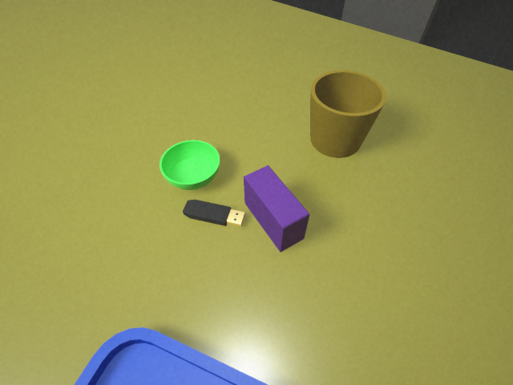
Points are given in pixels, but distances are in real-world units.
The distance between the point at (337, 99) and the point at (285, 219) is 15.1 cm.
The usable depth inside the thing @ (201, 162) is 1.5 cm.
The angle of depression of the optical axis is 53°.
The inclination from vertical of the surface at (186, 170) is 90°.
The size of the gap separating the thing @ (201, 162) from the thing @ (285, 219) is 3.2 cm.
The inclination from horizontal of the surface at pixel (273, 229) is 90°.
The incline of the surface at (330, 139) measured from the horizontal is 82°.
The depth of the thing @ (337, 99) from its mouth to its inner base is 5.1 cm.
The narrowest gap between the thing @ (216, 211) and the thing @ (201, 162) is 0.9 cm.
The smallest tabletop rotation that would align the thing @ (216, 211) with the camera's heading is 76°.
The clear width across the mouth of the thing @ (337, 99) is 5.6 cm.
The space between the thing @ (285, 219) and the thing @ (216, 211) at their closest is 0.6 cm.
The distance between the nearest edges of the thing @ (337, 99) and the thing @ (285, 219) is 6.4 cm.
